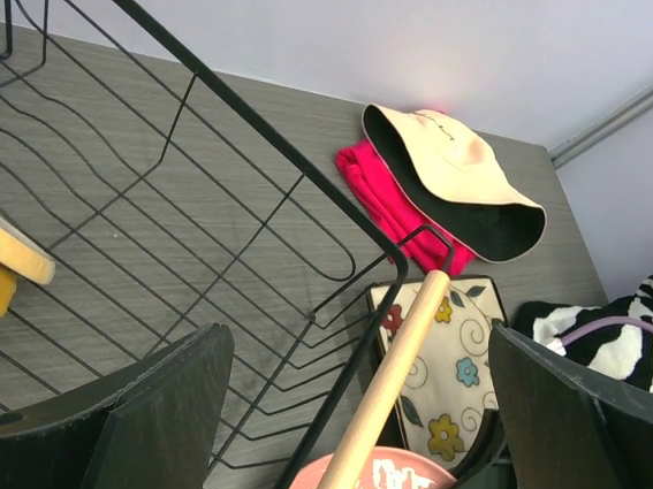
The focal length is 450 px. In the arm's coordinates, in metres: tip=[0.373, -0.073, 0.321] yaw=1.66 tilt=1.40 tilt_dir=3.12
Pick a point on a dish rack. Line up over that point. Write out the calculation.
Dish rack: pixel (180, 218)
Spot straight below the gripper: (178, 445)
Gap right in the picture ~ -0.037 m
Gap up in the picture ~ 0.214 m
Picture right, in the arm's axes = (cos(yaw), sin(yaw)) = (cos(1.66), sin(1.66)) = (-0.089, 0.996)
Picture up, in the arm's axes = (-sin(yaw), cos(yaw)) = (-0.996, -0.089)
Move = gap right * picture right + gap up * picture up = -0.037 * (-0.089, 0.996) + 0.214 * (-0.996, -0.089) = (-0.210, -0.056) m
New position = tip + move = (0.373, -0.073) + (-0.210, -0.056) = (0.163, -0.129) m
Distance to move = sqrt((-0.210)**2 + (-0.056)**2) = 0.217 m
Lined up before moving (within 0.02 m)? 0.217 >= 0.02, so no
